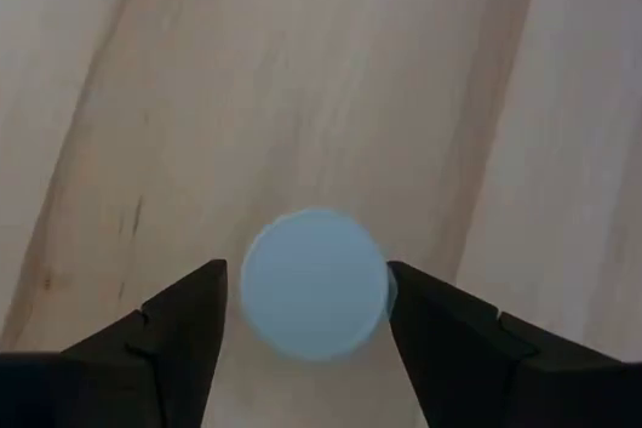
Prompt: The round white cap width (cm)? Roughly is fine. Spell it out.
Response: Three centimetres

